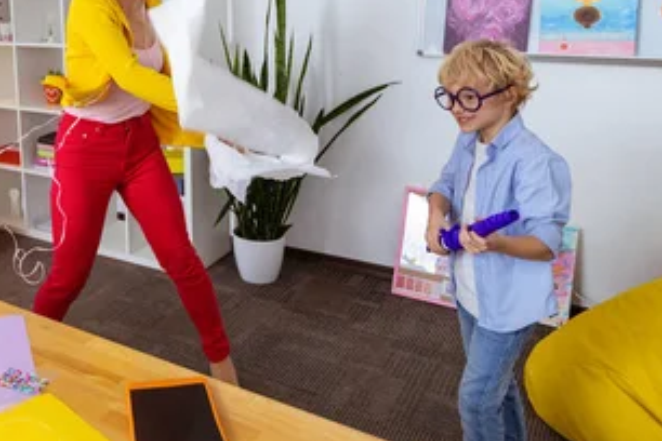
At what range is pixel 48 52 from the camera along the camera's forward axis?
12.5 feet

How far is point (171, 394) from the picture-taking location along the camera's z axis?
3.98 feet

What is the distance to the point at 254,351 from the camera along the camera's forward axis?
283 centimetres

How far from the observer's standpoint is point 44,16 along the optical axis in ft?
12.3

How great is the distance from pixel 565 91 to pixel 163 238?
5.70 feet

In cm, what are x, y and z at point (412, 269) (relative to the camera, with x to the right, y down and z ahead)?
(34, 20, 336)

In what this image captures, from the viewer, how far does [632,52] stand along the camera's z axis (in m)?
2.87

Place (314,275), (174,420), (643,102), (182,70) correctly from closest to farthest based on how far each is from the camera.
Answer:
(174,420), (182,70), (643,102), (314,275)

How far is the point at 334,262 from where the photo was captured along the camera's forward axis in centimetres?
364

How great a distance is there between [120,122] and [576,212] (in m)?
1.92

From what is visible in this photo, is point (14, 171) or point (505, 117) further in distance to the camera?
point (14, 171)

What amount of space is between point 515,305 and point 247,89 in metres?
0.74

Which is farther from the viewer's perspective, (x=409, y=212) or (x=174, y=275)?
(x=409, y=212)

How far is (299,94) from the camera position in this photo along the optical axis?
331 cm

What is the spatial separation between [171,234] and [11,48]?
235 cm

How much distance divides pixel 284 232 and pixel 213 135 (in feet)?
5.66

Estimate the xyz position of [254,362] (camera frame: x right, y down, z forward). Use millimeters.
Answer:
(-278, 503, 2748)

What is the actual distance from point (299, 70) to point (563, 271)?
1400mm

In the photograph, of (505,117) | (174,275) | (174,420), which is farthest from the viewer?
(174,275)

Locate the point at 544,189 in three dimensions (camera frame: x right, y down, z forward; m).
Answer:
(0.43, -0.07, 1.64)

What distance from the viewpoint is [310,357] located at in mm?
2809

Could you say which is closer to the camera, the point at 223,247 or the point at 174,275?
the point at 174,275

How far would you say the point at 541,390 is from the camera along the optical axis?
7.99ft
